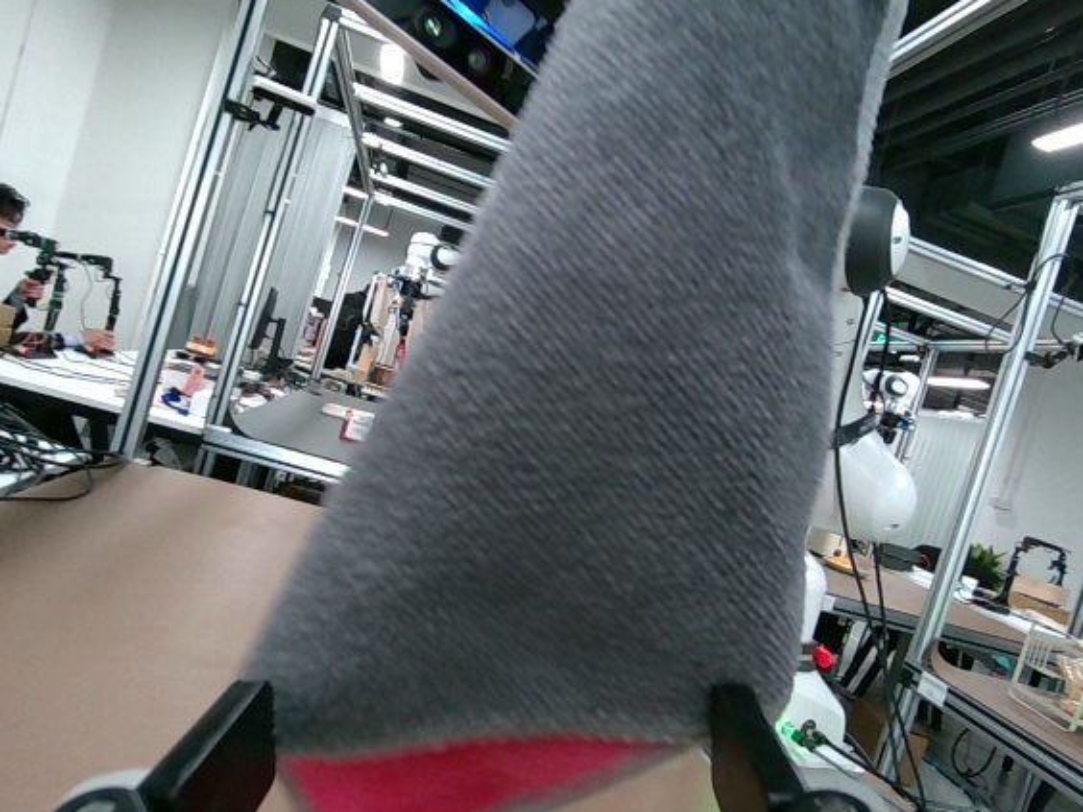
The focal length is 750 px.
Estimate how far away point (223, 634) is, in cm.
79.4
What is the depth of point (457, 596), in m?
0.14
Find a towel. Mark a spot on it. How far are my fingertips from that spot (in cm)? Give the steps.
Where the fingertips would meet: pixel (497, 698), depth ≈ 16.4 cm
Towel: pixel (557, 551), depth ≈ 14.0 cm
Ahead = object depth − fingertip depth = 14.0 − 16.4 = -2.4 cm
Right of the fingertips ≈ 1.3 cm
Down from the fingertips ≈ -3.7 cm
Distance = √(ahead² + right² + down²) = √((-2.4)² + 1.3² + (-3.7)²) = 4.6 cm
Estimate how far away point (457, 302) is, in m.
0.13
